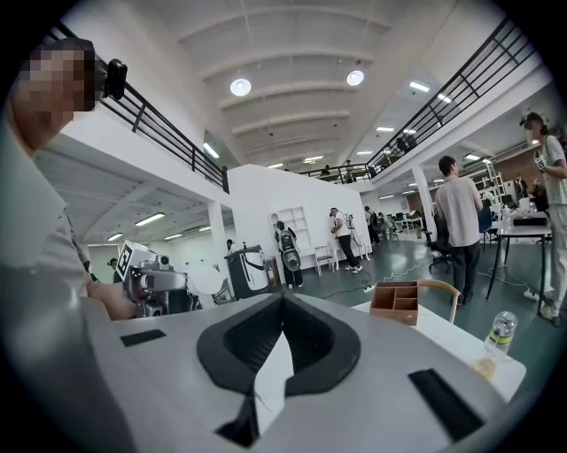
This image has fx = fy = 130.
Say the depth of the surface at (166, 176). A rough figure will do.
5 ft.
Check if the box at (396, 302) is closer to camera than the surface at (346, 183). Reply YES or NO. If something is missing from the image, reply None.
YES.
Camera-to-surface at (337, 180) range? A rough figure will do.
18 ft.
